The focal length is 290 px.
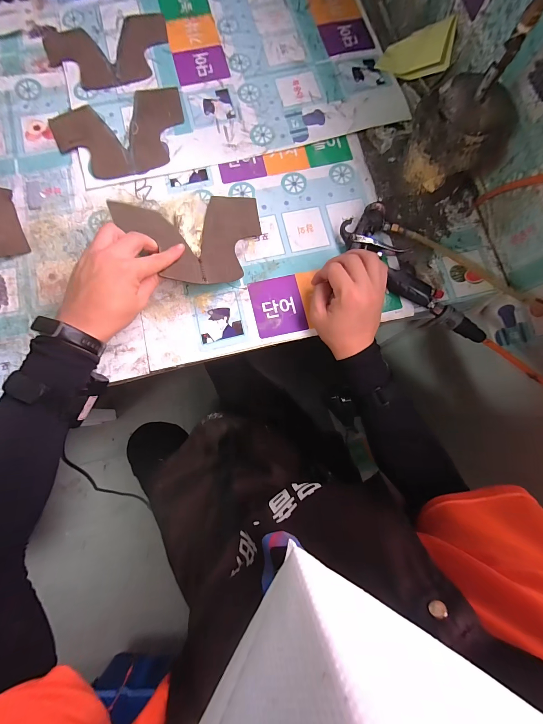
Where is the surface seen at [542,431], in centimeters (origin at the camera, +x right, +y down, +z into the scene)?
(42.0, 10.7, 44.7)

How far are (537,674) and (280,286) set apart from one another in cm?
40.6

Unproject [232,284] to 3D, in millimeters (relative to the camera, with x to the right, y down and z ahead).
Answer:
(-55, -111, 414)

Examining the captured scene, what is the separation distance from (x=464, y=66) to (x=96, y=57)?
58.7 centimetres

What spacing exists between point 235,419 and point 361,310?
39.0 cm

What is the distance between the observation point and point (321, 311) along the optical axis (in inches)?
14.43

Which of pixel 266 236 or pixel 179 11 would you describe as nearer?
pixel 266 236

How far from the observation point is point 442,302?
426 millimetres

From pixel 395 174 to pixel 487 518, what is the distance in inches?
18.68

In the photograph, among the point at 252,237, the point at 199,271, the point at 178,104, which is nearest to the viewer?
the point at 199,271

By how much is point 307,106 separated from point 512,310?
18.11 inches

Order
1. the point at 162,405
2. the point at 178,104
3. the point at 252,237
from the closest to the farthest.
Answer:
1. the point at 252,237
2. the point at 178,104
3. the point at 162,405

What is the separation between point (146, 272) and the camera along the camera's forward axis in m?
0.33

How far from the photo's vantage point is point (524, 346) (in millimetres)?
424

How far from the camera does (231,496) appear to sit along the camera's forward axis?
472 mm

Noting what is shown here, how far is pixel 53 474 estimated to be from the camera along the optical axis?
30.8 centimetres

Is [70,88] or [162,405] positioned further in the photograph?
[162,405]

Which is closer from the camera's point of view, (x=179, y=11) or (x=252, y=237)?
(x=252, y=237)

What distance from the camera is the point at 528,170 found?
1.243ft

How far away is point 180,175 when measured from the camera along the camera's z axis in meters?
0.45

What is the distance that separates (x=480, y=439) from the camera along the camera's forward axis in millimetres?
556

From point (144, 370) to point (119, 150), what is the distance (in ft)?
1.15

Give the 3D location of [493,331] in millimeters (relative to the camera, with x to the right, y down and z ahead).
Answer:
(366, -51, 477)
